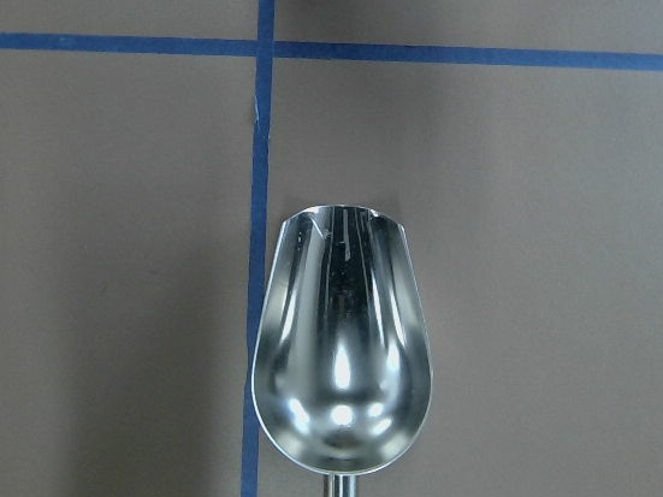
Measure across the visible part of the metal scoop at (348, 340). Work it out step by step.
True span ≈ 15.7 cm
Edge pixels: (323, 475), (373, 209)
Apparent span = √((373 − 323)² + (475 − 209)²) = 271 px
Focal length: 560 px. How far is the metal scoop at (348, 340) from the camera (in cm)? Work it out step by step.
Distance = focal length × true span ÷ apparent span = 560 × 15.7 ÷ 271 = 32.4 cm
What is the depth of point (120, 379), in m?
0.342
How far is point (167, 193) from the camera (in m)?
0.342
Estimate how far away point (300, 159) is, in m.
0.342
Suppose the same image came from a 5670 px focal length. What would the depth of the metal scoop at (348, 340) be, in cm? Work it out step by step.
Distance = focal length × true span ÷ apparent span = 5670 × 15.7 ÷ 271 = 328.5 cm
